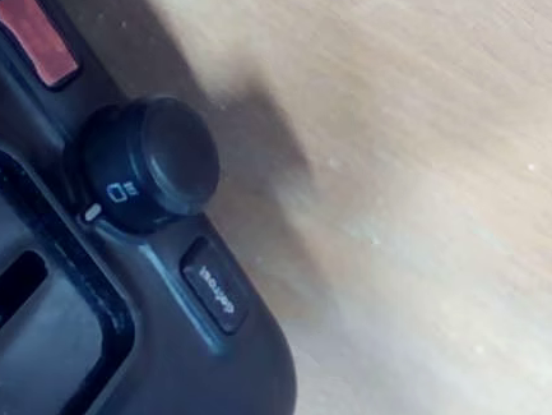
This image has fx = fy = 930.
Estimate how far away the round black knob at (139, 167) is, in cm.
27.0
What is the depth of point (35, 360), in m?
0.240
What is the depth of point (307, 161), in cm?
32.6
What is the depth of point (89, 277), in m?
0.258
